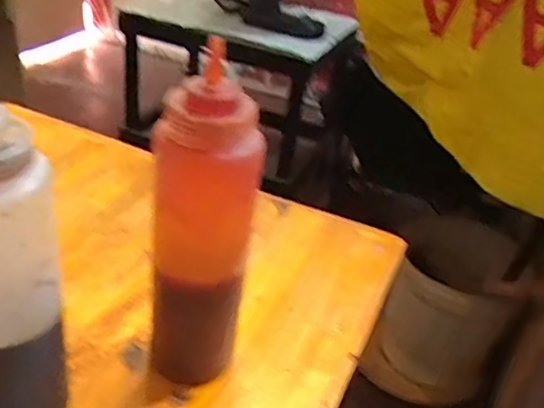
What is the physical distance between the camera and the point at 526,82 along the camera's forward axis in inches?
29.47

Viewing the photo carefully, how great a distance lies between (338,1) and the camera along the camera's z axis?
2.371 m

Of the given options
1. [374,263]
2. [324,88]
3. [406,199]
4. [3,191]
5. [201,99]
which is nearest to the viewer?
[3,191]

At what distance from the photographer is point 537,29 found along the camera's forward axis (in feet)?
2.317

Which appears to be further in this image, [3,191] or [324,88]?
[324,88]

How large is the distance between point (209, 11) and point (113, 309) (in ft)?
5.738

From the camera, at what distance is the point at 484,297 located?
1.205m

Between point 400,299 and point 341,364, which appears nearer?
point 341,364

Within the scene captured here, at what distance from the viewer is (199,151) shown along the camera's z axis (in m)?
0.355

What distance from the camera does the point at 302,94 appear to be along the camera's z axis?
6.871 ft

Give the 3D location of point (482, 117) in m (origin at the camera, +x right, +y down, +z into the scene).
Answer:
(0.289, -0.119, 0.820)

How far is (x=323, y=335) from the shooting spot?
0.525 m

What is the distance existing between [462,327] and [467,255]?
0.984 ft

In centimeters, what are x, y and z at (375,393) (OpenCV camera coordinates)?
(23.4, 43.0, 133.4)

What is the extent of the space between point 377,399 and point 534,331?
391 mm

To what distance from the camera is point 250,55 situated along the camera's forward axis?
5.488ft

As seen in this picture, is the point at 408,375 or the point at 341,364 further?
the point at 408,375

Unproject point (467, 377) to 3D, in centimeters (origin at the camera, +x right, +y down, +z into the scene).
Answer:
(44.5, 39.4, 135.3)

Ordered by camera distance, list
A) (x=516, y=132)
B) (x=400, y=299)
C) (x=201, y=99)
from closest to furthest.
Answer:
(x=201, y=99) → (x=516, y=132) → (x=400, y=299)

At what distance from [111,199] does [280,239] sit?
0.198 meters

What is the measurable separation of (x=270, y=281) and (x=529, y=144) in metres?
0.393

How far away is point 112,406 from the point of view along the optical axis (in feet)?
1.422

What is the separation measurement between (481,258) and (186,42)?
1.020 meters
